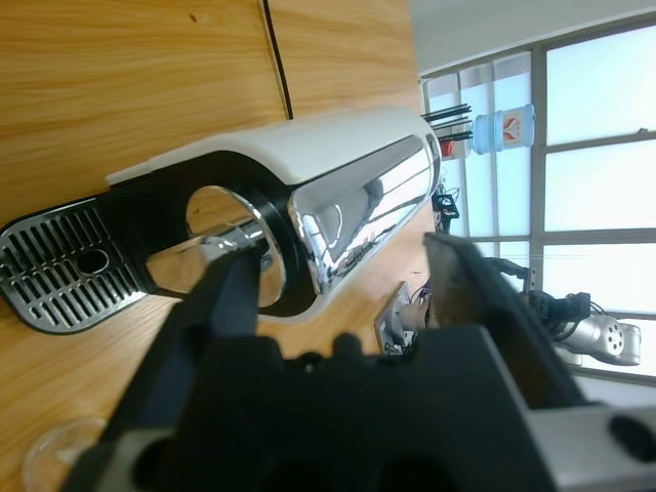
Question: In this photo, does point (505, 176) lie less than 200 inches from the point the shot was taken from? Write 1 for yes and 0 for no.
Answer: 1

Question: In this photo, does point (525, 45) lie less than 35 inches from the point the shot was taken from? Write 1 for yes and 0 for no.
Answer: 0

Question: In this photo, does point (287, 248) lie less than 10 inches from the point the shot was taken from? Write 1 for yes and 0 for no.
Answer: 1

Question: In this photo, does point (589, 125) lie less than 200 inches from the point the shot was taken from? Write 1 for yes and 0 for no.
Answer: 1

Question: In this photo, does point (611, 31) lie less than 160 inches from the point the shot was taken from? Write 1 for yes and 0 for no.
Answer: 1

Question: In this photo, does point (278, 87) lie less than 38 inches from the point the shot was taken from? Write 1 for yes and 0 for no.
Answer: 1

